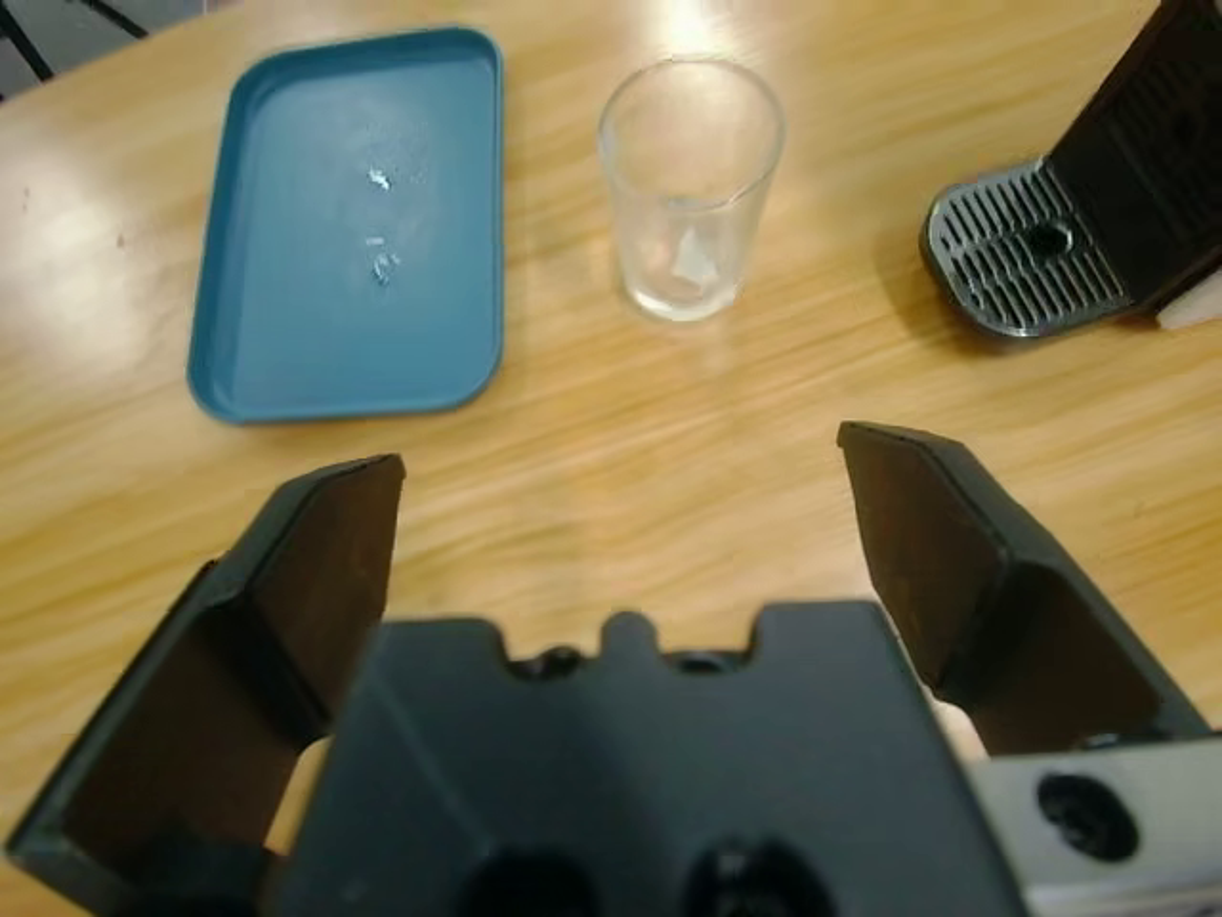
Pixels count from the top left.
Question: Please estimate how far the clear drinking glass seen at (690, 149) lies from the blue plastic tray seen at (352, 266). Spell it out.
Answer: One hundred ninety-one millimetres.

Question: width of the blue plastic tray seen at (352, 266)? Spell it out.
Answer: One hundred sixty-eight millimetres.

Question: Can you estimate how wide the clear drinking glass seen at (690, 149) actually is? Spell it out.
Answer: Sixty-one millimetres.

